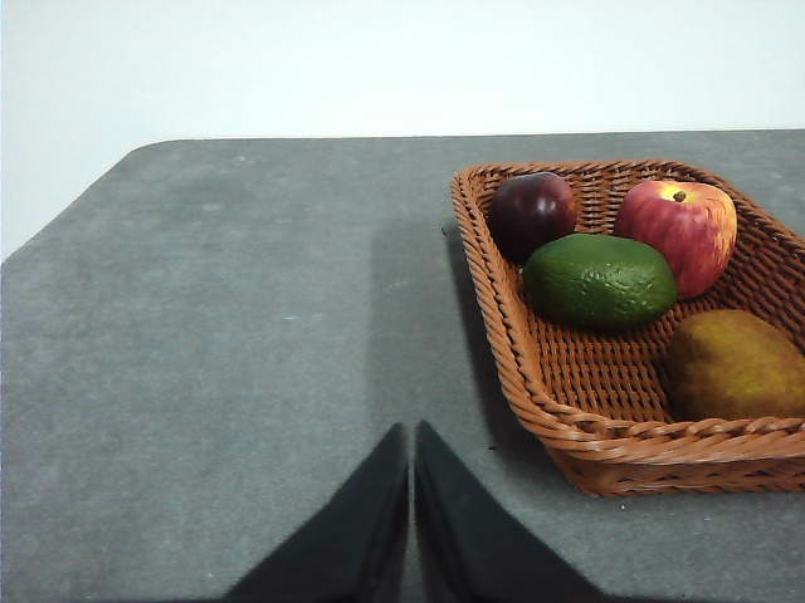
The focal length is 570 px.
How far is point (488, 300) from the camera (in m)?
0.277
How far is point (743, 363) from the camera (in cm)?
25.0
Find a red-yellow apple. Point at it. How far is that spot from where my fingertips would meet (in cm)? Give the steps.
Where the fingertips would meet: pixel (416, 439), depth ≈ 12.3 cm
Red-yellow apple: pixel (686, 220), depth ≈ 33.3 cm
Ahead = object depth - fingertip depth = 33.3 - 12.3 = 21.0 cm
Right of the fingertips ≈ 15.8 cm
Down from the fingertips ≈ -7.7 cm
Total distance = √(ahead² + right² + down²) = √(21.0² + 15.8² + (-7.7)²) = 27.4 cm
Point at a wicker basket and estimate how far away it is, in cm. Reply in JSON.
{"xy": [585, 390], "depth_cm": 29.7}
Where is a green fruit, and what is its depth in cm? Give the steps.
Pixel: (599, 282)
Edges: (524, 270), (676, 292)
Span in pixels = √((676 - 524)² + (292 - 270)²) = 154 px
True span ≈ 8.4 cm
Distance from the camera = focal length × true span / span in pixels = 570 × 8.4 / 154 = 31.1 cm
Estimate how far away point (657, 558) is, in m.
0.228
